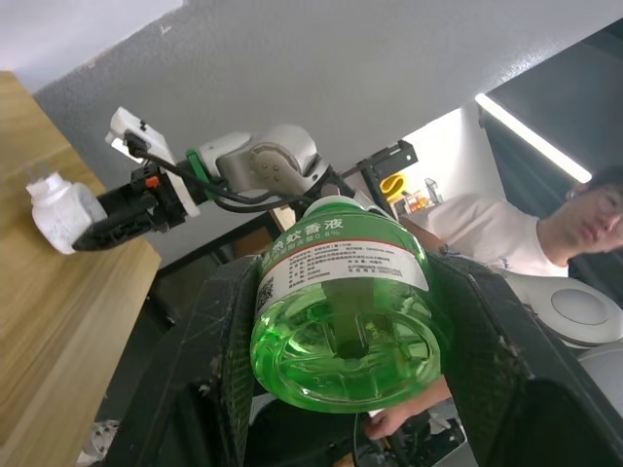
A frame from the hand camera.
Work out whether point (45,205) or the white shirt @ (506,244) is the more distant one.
white shirt @ (506,244)
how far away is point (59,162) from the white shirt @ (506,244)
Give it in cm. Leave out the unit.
91.6
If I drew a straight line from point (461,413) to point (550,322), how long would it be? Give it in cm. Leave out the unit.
25.4
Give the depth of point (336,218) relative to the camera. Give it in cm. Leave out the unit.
8.7
